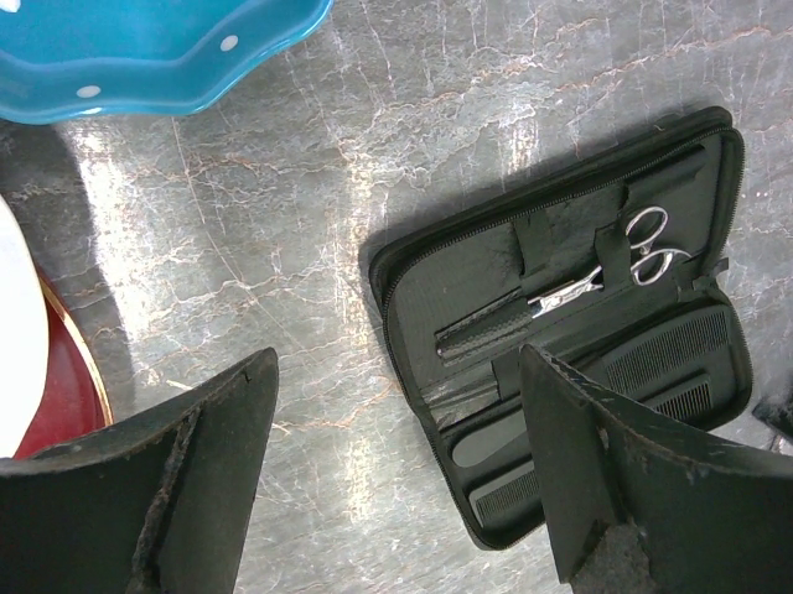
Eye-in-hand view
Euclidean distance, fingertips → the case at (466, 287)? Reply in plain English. Distance from the claw tips to the case is estimated at 10.8 cm.
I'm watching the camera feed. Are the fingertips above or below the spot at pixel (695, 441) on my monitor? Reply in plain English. In the image, the fingertips are above the spot at pixel (695, 441).
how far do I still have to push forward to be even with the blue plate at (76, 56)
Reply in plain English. Only counting the approach direction, the blue plate at (76, 56) is forward of the fingertip plane by 8.0 cm.
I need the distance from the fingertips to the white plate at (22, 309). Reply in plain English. Straight-line range from the fingertips to the white plate at (22, 309): 11.9 cm.
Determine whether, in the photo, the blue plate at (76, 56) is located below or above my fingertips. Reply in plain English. In the photo, the blue plate at (76, 56) is above the fingertips.
